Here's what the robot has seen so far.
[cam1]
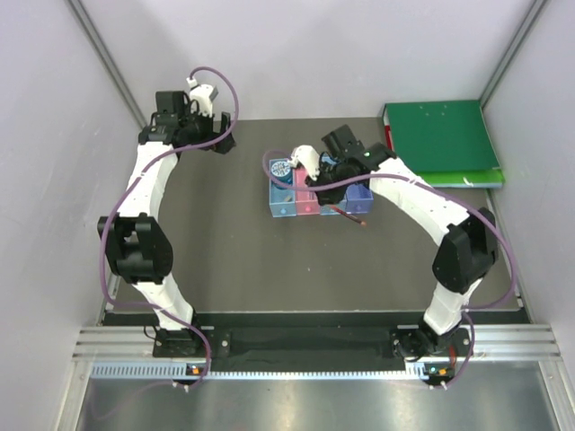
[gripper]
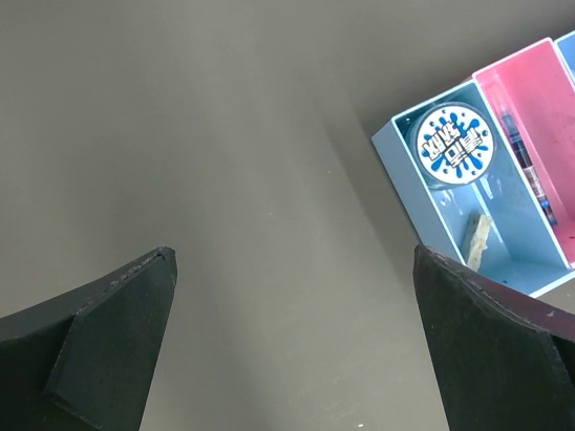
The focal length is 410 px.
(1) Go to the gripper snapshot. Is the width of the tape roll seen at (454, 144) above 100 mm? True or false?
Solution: False.
